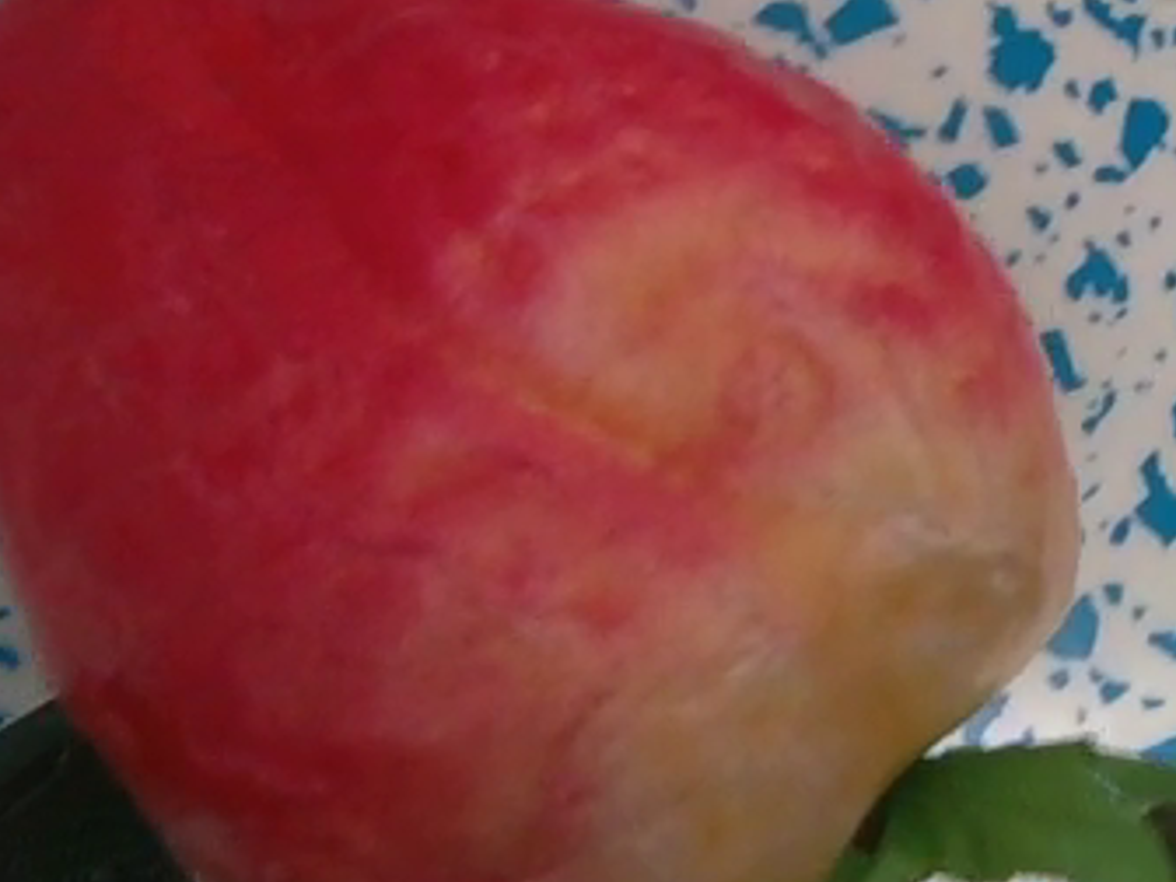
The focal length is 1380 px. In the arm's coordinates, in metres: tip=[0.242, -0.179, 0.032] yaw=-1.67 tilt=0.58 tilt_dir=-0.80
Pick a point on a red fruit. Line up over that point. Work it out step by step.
Red fruit: at (463, 456)
Spot straight below the gripper: (788, 720)
Offset right in the picture: about -0.025 m
Offset up in the picture: about 0.024 m
Picture right, in the arm's axes = (cos(yaw), sin(yaw)) = (cos(-1.67), sin(-1.67)) = (-0.099, -0.995)
Picture up, in the arm's axes = (-sin(yaw), cos(yaw)) = (0.995, -0.099)
Move = offset right * picture right + offset up * picture up = -0.025 * (-0.099, -0.995) + 0.024 * (0.995, -0.099) = (0.026, 0.022) m
Target = tip + move = (0.242, -0.179) + (0.026, 0.022) = (0.268, -0.157) m
Distance to move = sqrt(0.026^2 + 0.022^2) = 0.034 m
Lined up already (within 0.02 m)? 0.034 >= 0.02, so no
